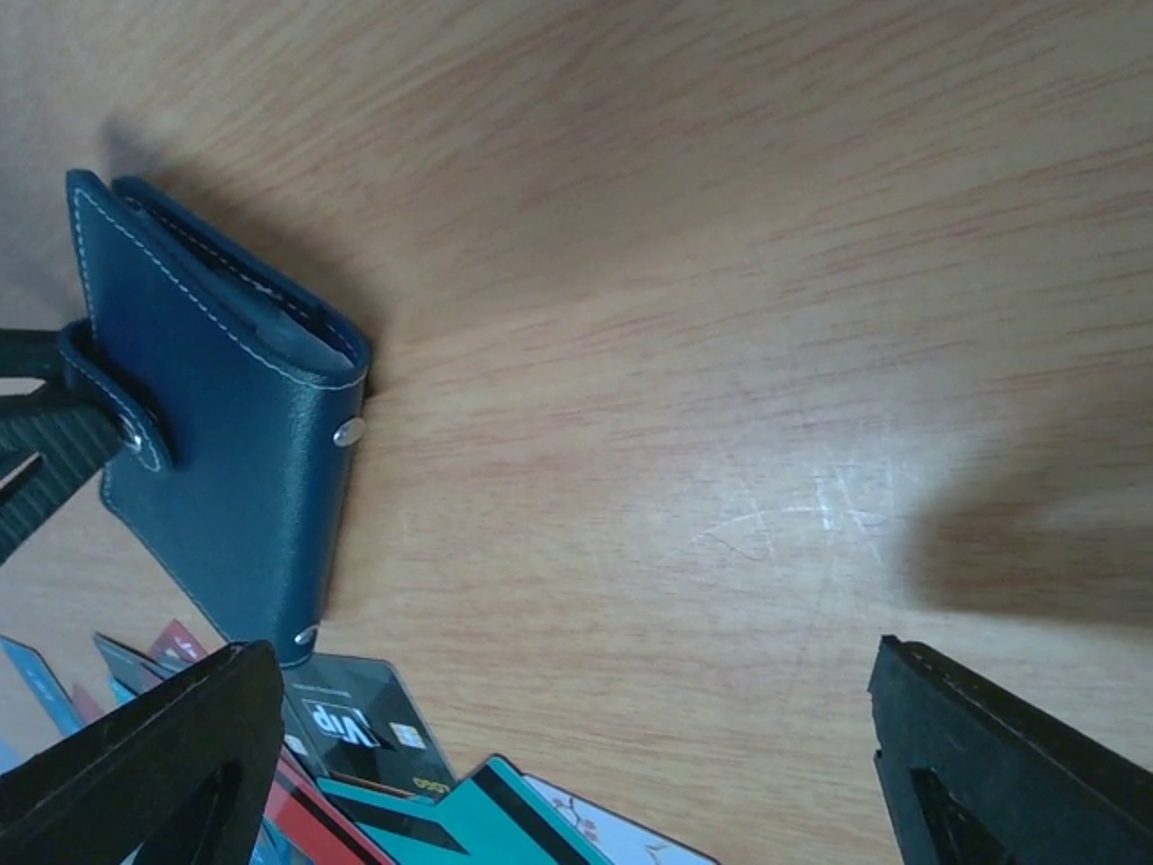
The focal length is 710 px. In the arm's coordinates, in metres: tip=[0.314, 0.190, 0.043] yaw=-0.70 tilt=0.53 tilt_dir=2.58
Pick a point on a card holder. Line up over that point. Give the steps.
Card holder: pixel (229, 373)
Going straight down, the gripper lands at: (674, 544)
Gap right in the picture ≈ -0.084 m
Gap up in the picture ≈ 0.019 m
Picture right, in the arm's axes = (cos(yaw), sin(yaw)) = (cos(-0.70), sin(-0.70)) = (0.765, -0.644)
Picture up, in the arm's axes = (-sin(yaw), cos(yaw)) = (0.644, 0.765)
Move = gap right × picture right + gap up × picture up = -0.084 × (0.765, -0.644) + 0.019 × (0.644, 0.765) = (-0.052, 0.069) m
Goal = tip + move = (0.314, 0.190) + (-0.052, 0.069) = (0.262, 0.259) m
Distance to move = √((-0.052)² + 0.069²) = 0.086 m
Lined up already (within 0.02 m)? 0.086 ≥ 0.02, so no
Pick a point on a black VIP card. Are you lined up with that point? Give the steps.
Black VIP card: pixel (370, 737)
Going straight down, the gripper lands at: (674, 544)
Gap right in the picture ≈ -0.090 m
Gap up in the picture ≈ -0.111 m
Picture right, in the arm's axes = (cos(yaw), sin(yaw)) = (cos(-0.70), sin(-0.70)) = (0.765, -0.644)
Picture up, in the arm's axes = (-sin(yaw), cos(yaw)) = (0.644, 0.765)
Move = gap right × picture right + gap up × picture up = -0.090 × (0.765, -0.644) + (-0.111) × (0.644, 0.765) = (-0.140, -0.027) m
Goal = tip + move = (0.314, 0.190) + (-0.140, -0.027) = (0.174, 0.163) m
Distance to move = √((-0.140)² + (-0.027)²) = 0.143 m
Lined up (within 0.02 m)? 0.143 ≥ 0.02, so no
